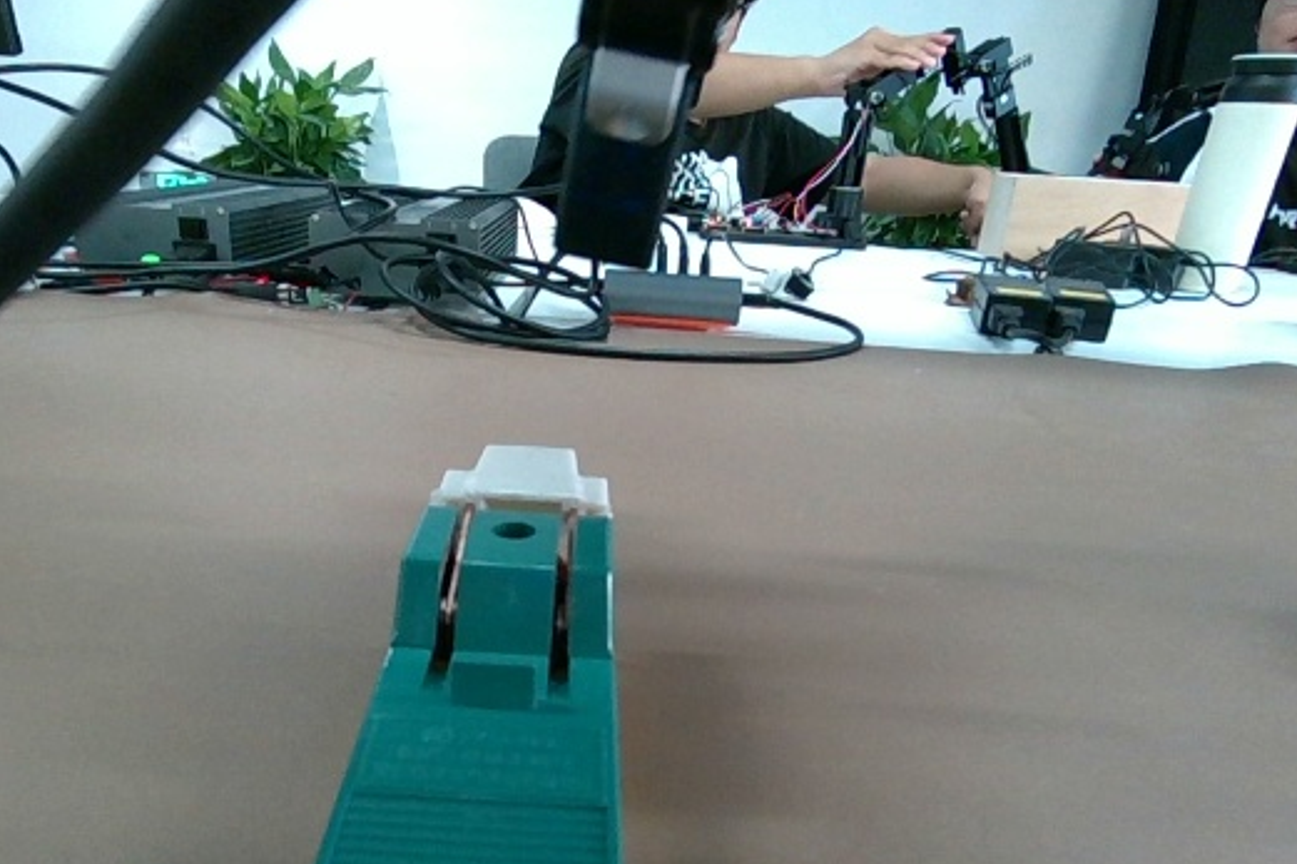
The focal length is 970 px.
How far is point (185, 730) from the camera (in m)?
0.212
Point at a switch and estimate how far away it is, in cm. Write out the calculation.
Location: (474, 790)
Edge pixels: (349, 765), (617, 780)
Span in the image = sqrt((617 - 349)^2 + (780 - 765)^2) = 268 px
Physical span ≈ 4.2 cm
Depth = focal length * physical span / span in the image = 970 * 4.2 / 268 = 15.2 cm
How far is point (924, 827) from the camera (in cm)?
19.3
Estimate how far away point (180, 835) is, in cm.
18.2
